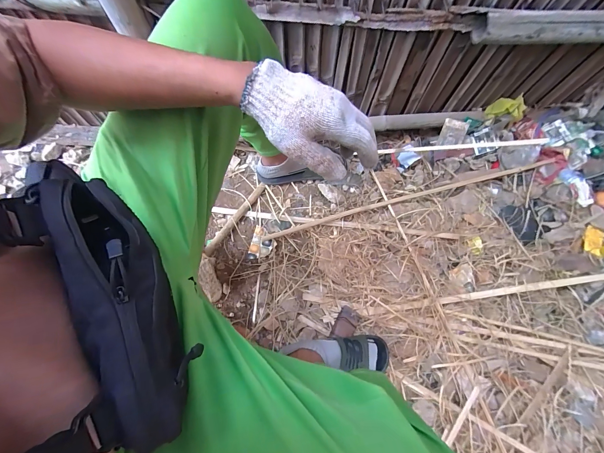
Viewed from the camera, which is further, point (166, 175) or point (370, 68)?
point (370, 68)

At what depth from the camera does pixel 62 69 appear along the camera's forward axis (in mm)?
296

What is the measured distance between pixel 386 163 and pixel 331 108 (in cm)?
66.6

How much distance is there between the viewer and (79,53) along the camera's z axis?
29.2 cm

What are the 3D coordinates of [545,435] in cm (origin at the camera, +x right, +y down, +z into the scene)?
(59.9, 51.4, 66.9)

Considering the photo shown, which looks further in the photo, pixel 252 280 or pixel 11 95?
pixel 252 280

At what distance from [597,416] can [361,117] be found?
96.6cm

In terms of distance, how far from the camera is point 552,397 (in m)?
0.68

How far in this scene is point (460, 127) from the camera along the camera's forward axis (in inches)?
34.29

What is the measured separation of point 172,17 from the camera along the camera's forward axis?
388 millimetres

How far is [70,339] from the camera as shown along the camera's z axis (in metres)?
0.22

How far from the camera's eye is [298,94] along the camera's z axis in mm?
294

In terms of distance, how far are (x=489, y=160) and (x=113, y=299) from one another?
101.9 cm

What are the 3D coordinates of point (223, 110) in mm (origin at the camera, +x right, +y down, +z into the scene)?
(-111, -165, 397)

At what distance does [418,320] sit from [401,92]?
2.091ft

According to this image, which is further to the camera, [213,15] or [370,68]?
[370,68]

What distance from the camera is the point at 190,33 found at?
412 millimetres

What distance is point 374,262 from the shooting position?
31.25 inches

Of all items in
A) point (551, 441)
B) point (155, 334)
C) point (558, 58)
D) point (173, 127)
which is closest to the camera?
point (155, 334)

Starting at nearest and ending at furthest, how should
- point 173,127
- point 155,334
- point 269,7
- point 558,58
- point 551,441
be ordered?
1. point 155,334
2. point 173,127
3. point 269,7
4. point 551,441
5. point 558,58

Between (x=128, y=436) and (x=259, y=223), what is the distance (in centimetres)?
67.1

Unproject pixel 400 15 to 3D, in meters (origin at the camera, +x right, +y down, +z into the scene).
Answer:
(0.210, -0.445, 0.596)

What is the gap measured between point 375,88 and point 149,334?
78.9 centimetres
